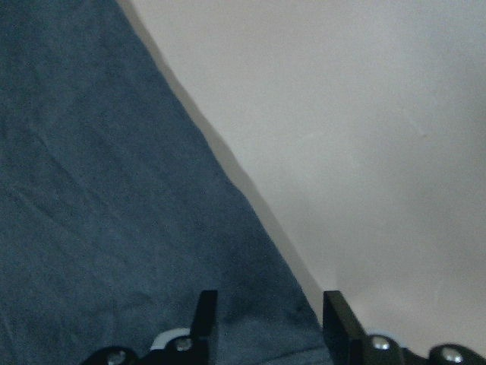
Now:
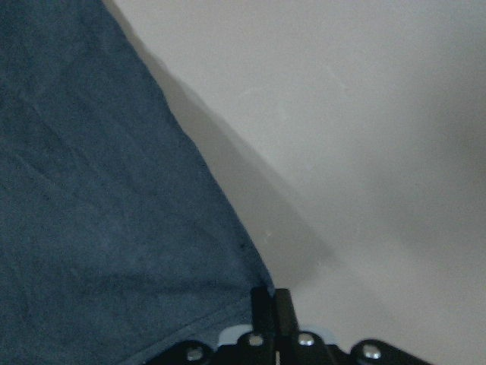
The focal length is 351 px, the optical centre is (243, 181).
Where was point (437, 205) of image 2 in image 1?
out of view
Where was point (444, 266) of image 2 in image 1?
out of view
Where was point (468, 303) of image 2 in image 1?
out of view
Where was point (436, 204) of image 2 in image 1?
out of view
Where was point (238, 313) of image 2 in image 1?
out of view
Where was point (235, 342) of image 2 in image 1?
on the gripper
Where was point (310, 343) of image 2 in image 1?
on the gripper
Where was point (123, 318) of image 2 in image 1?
out of view
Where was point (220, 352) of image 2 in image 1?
on the gripper
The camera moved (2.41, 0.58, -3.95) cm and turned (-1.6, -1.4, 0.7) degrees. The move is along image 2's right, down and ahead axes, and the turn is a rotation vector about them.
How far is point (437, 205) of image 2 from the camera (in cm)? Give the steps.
Same point in image 1: out of view, so can't triangulate
Estimated depth ≈ 21.4 cm
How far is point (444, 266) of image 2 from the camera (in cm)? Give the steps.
Same point in image 1: out of view, so can't triangulate
Estimated depth ≈ 21.3 cm
